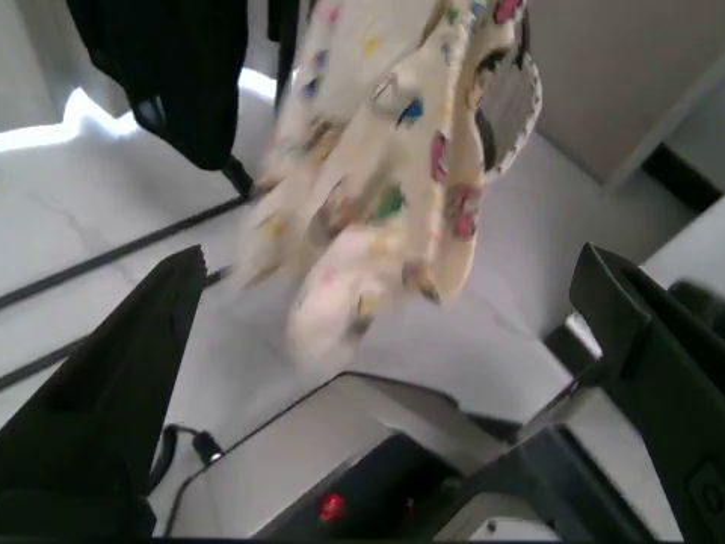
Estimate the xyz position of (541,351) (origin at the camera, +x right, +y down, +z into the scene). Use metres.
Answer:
(0.374, 0.168, 1.040)

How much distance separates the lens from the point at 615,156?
4.471 feet

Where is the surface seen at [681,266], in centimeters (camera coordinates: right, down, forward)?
(49.1, -0.8, 76.5)

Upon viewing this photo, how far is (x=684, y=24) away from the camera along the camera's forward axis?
1143 mm

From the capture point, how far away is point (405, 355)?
951 mm

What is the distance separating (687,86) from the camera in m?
1.189

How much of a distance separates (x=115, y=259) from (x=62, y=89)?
0.362 meters

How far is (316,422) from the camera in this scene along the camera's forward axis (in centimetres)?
60.5

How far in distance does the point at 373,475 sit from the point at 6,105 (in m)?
0.940

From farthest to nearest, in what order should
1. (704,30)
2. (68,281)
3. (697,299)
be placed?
(704,30)
(68,281)
(697,299)

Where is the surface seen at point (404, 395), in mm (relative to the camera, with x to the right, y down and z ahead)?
(54, 164, 654)

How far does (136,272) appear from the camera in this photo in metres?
0.893

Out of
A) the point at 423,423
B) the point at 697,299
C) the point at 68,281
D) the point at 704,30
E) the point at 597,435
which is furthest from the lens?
the point at 704,30

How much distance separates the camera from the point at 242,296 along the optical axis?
0.931 metres

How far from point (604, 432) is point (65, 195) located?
0.970 m

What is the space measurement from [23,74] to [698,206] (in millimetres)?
1680

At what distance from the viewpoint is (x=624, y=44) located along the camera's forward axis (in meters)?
1.236

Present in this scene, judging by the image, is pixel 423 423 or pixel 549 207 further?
pixel 549 207

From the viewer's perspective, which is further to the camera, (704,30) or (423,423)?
(704,30)

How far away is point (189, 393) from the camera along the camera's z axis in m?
0.808

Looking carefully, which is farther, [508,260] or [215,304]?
[508,260]

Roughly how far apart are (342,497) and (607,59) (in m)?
1.258

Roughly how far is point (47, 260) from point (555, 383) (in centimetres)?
100.4
